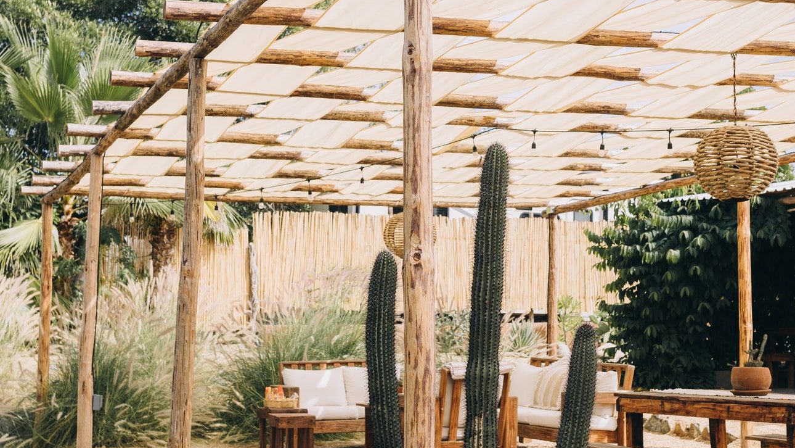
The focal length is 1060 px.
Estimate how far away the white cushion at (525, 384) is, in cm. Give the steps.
Edge pixels: (529, 364), (518, 406)
True size ≈ 32.5 cm
Size in the image = sqrt((529 - 518)^2 + (406 - 364)^2) = 43 px
Depth = focal length * true size / size in the image = 1060 * 32.5 / 43 = 801.2 cm
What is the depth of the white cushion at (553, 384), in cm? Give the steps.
Edge pixels: (564, 358), (553, 409)
True size ≈ 38.3 cm
Size in the image = sqrt((564 - 553)^2 + (409 - 358)^2) = 52 px
Depth = focal length * true size / size in the image = 1060 * 38.3 / 52 = 780.7 cm
